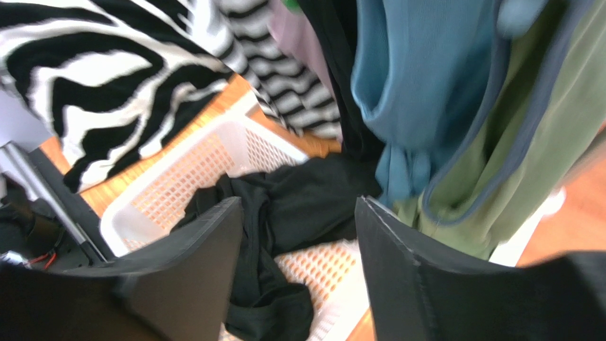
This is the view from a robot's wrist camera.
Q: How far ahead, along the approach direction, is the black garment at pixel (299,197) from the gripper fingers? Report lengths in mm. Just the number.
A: 161
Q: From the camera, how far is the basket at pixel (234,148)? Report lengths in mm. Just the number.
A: 531
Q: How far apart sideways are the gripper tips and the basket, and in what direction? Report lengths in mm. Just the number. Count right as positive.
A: -112
